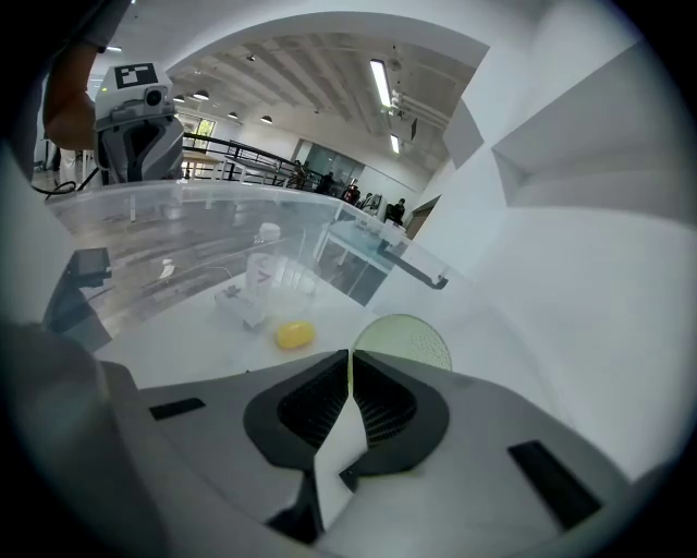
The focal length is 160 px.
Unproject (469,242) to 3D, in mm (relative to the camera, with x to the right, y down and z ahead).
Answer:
(424, -123, 518)

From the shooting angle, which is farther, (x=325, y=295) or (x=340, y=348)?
(x=325, y=295)

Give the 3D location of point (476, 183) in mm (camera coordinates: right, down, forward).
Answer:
(433, -325, 453)

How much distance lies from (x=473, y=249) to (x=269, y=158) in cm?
474.4

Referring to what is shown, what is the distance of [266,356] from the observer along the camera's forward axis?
289 millimetres

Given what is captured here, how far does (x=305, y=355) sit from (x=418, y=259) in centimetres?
32.3

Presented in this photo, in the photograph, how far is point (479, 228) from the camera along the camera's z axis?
0.492 meters

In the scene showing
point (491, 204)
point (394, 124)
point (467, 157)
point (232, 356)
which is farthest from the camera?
point (394, 124)

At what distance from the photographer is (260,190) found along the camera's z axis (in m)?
0.160

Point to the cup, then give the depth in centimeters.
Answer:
(405,338), 13.0 centimeters

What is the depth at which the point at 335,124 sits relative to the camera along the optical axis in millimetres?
3944

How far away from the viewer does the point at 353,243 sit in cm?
37.6

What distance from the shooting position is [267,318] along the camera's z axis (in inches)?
14.18

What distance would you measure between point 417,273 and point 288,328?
31.6 centimetres

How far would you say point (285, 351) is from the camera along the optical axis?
320 mm

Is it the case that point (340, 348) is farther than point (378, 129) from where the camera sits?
No

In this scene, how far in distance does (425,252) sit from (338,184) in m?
5.373

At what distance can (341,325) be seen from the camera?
46.3cm
